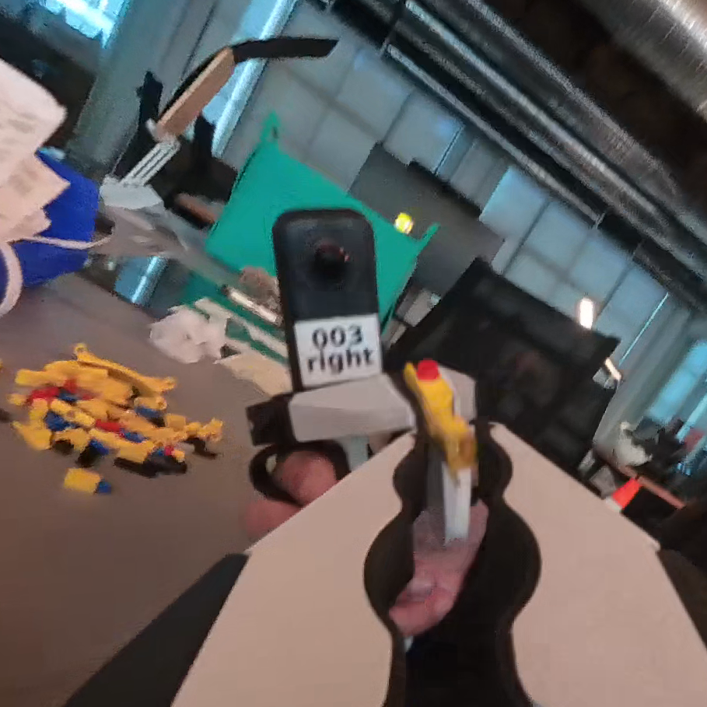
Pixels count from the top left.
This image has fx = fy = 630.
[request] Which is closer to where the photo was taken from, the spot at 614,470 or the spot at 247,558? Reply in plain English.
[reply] The nearer one is the spot at 247,558.
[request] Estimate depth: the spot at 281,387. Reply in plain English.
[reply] Its depth is about 76.0 cm.
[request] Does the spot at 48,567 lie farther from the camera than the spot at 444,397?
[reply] yep
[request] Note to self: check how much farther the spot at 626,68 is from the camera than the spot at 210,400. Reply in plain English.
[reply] Around 452.3 cm, I think.
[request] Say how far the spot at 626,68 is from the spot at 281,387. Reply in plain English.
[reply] ~535.5 cm
